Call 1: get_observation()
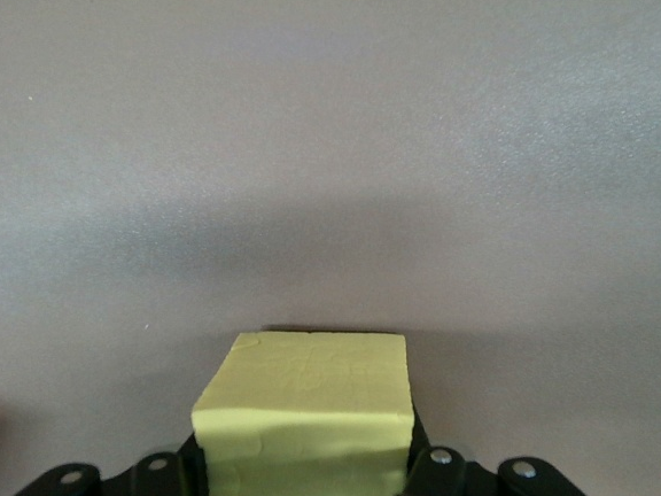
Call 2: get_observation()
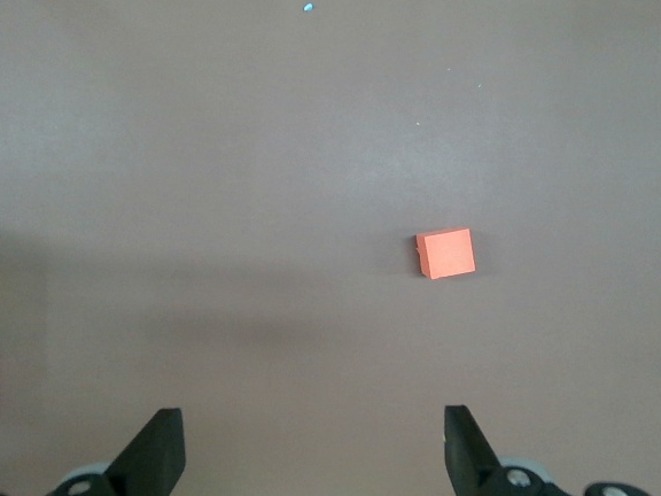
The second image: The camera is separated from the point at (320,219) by 64.9 cm.
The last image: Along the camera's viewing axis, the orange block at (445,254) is 59.2 cm out.
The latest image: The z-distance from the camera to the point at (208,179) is 64.4 cm.
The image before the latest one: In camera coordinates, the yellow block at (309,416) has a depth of 11.4 cm.
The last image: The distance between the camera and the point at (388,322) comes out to 66.4 cm.
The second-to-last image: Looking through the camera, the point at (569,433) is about 17.0 cm away.
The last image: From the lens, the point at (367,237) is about 65.1 cm away.
